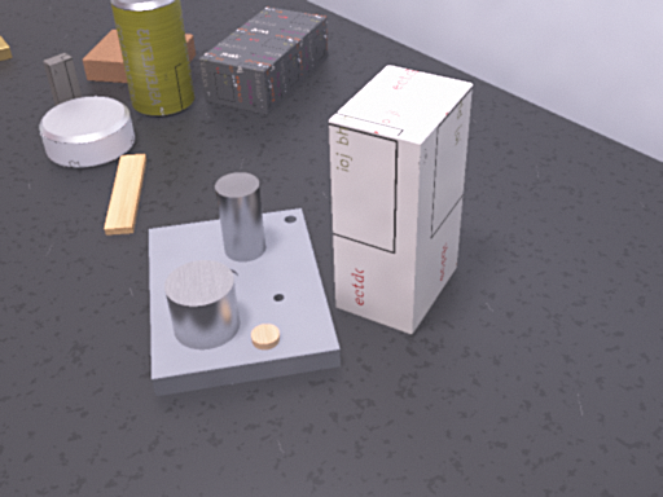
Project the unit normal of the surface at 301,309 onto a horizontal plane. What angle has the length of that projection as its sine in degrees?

0

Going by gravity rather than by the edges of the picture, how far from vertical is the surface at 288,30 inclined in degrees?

90

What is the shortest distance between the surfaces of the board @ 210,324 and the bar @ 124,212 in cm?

3

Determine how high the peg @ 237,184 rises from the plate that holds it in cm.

6

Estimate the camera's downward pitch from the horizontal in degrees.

39

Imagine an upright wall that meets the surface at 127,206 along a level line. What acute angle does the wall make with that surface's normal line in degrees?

1

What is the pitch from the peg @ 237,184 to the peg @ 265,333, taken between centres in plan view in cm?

10

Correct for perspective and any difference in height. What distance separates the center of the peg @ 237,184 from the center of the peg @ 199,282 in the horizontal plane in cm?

9

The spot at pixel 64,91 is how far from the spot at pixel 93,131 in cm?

11

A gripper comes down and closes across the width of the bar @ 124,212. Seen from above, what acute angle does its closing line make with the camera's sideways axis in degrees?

3

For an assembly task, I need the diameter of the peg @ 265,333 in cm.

2

